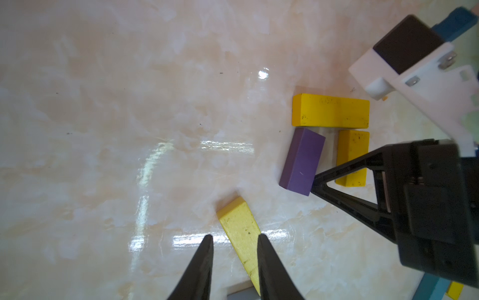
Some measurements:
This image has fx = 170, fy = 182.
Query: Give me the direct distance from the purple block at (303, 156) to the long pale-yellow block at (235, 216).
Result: 8.5 centimeters
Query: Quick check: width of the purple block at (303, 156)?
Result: 3.2 centimeters
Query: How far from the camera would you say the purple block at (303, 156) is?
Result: 16.7 centimeters
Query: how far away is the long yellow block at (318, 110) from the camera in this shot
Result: 16.8 centimeters
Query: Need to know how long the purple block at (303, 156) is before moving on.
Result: 5.9 centimeters
